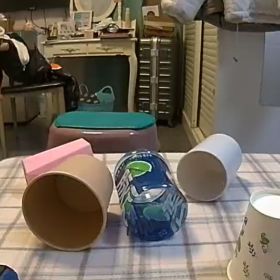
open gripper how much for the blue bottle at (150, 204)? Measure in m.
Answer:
0.061 metres
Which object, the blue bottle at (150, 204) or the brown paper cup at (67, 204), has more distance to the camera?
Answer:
the brown paper cup
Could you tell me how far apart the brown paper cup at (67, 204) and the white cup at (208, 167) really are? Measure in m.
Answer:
0.185 metres
